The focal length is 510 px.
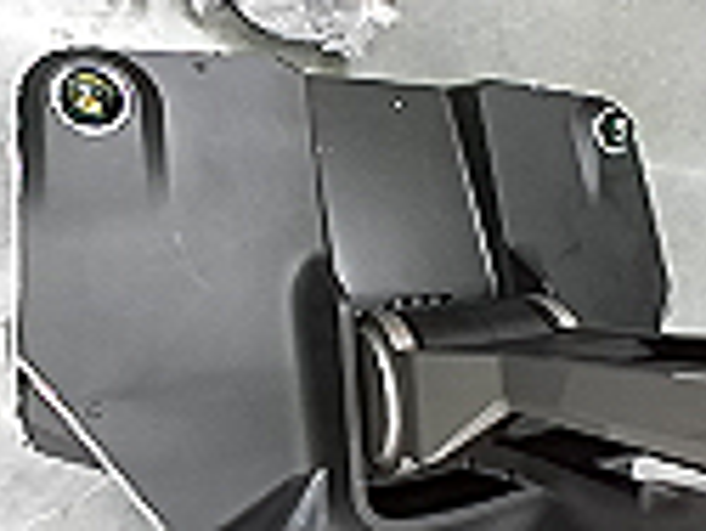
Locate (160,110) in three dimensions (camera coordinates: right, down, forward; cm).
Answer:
(-15.6, -12.7, 43.3)

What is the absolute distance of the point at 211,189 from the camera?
43.5 centimetres

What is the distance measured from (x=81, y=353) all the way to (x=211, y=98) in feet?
0.75

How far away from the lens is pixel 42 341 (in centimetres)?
38.3

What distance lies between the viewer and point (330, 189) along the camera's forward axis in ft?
1.66

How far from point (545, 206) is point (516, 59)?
1.657 ft

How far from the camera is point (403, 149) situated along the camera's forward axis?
0.55 metres

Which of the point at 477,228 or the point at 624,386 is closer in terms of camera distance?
the point at 624,386

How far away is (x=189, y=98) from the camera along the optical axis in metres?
0.44

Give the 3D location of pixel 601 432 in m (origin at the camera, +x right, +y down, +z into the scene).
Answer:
(0.113, 0.076, 0.224)

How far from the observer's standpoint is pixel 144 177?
420 millimetres

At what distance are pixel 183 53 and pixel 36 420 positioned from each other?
12.25 inches

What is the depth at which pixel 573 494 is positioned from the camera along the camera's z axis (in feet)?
0.93

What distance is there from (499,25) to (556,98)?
41.4 cm

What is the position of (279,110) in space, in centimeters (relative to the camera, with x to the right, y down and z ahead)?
(-6.5, -14.0, 46.8)

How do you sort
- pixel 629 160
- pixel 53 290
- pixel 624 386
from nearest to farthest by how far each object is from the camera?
pixel 624 386 < pixel 53 290 < pixel 629 160

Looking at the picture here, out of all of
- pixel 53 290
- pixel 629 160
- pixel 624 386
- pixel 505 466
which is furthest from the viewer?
pixel 629 160

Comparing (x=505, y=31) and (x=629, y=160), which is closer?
(x=629, y=160)

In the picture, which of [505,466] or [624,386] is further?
[505,466]

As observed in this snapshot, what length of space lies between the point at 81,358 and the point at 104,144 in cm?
16.3

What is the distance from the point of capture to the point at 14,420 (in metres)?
0.64

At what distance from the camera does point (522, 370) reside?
26.5 cm

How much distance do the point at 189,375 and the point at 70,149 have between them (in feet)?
0.63
